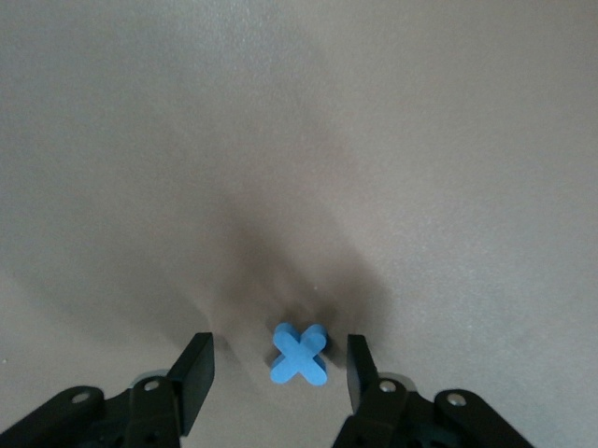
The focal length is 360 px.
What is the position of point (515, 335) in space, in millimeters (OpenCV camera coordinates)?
(88, 45, 149)

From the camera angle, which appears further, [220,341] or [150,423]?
[220,341]

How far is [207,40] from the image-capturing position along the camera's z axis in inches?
5.35

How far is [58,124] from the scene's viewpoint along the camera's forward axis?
143mm

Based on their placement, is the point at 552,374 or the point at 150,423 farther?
the point at 552,374

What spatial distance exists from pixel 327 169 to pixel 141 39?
86mm

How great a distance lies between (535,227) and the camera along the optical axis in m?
0.141

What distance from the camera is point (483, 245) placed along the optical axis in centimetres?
14.4

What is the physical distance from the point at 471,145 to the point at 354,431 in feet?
0.358

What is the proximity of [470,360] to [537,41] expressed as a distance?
12.7cm

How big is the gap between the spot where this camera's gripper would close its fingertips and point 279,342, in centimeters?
2.5

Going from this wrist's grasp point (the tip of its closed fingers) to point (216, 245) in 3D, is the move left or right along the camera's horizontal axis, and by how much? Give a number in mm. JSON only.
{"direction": "left", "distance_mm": 25}

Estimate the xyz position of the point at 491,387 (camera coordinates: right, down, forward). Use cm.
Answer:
(8.1, 6.8, 15.3)

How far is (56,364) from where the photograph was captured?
0.527 ft

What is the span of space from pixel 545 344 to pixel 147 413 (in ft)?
0.498

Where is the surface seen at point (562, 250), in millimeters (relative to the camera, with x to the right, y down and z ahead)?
(104, 9, 142)

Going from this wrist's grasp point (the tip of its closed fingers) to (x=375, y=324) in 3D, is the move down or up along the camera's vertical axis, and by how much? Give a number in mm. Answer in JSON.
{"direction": "up", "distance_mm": 22}

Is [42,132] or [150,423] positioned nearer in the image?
[150,423]

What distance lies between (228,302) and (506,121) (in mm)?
131

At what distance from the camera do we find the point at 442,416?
101 mm

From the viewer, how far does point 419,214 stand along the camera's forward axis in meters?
0.143

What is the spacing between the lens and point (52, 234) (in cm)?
15.1

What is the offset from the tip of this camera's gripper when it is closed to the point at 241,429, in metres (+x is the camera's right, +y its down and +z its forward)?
(-0.017, 0.029, -0.002)

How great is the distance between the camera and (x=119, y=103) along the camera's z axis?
141 millimetres

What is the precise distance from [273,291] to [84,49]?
12.0 cm
